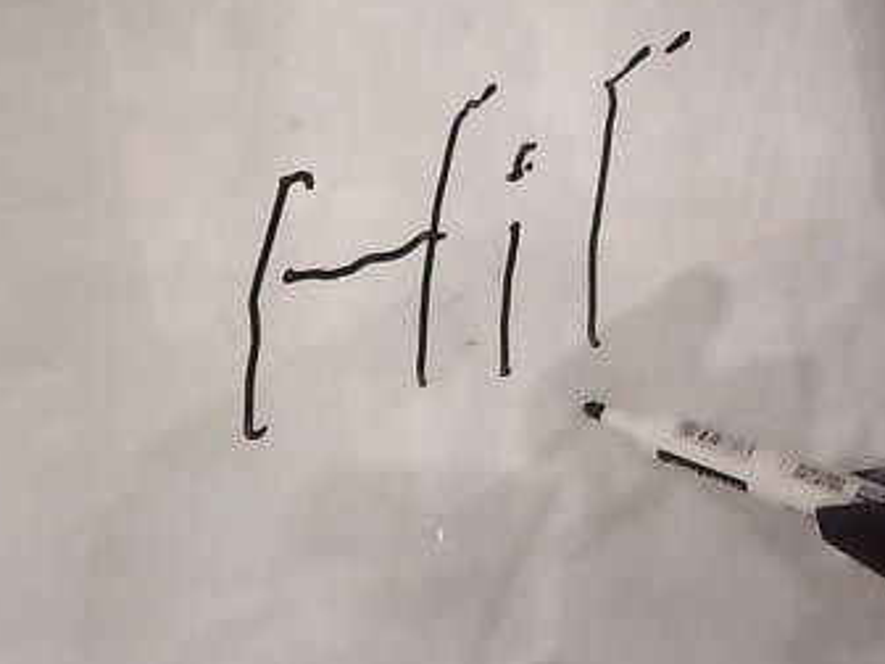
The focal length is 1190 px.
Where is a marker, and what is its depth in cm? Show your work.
Location: (736, 462)
Edges: (586, 412), (853, 502)
Size in pixels = sqrt((853 - 586)**2 + (502 - 412)**2) = 282 px
True size ~ 8.7 cm
Depth = focal length * true size / size in pixels = 1190 * 8.7 / 282 = 36.7 cm
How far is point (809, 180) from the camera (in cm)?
39.6
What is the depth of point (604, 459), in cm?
39.4
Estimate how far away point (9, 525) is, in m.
0.313
